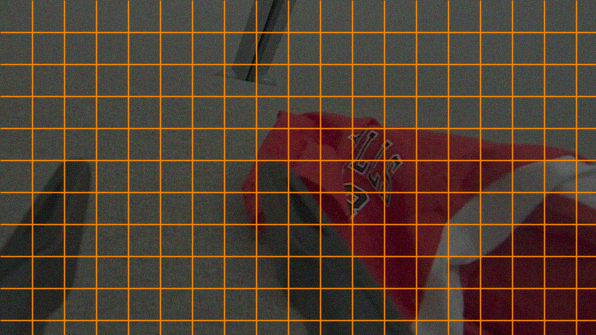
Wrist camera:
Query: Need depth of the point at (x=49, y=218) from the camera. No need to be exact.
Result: About 0.08 m.
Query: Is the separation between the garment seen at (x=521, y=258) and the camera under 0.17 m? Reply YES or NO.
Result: NO.
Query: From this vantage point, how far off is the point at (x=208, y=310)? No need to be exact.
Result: About 0.21 m.
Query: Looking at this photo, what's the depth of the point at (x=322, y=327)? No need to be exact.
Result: About 0.08 m.
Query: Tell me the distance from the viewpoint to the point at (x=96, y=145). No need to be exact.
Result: About 0.26 m.
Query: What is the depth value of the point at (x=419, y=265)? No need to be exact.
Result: About 0.23 m.
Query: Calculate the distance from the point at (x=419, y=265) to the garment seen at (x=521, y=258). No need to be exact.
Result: About 0.05 m.
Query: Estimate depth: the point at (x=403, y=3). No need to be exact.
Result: About 0.74 m.
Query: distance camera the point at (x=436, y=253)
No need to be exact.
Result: About 0.23 m.
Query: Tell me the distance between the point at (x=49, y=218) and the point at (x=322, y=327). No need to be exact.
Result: About 0.05 m.
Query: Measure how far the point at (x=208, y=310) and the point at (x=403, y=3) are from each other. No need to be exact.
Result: About 0.66 m.
